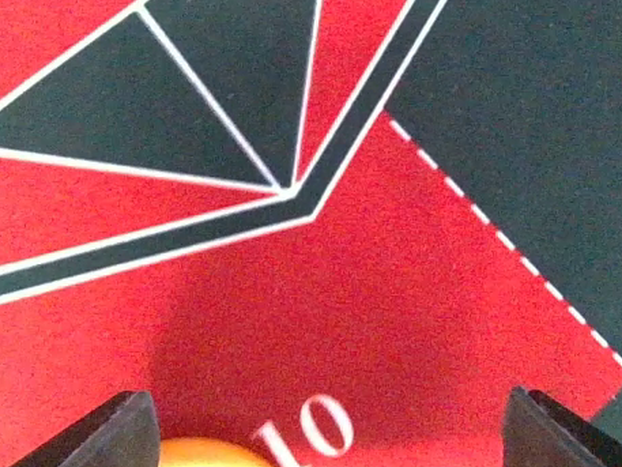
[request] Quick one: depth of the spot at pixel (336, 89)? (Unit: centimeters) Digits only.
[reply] 9.7
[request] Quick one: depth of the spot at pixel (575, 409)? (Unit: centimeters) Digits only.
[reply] 11.1
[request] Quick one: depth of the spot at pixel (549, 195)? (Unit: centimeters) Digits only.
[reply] 10.4
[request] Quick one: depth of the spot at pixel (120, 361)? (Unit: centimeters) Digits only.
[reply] 10.0
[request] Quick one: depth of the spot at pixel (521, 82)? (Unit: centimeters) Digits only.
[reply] 10.0
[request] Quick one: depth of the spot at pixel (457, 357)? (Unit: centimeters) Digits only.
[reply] 10.7
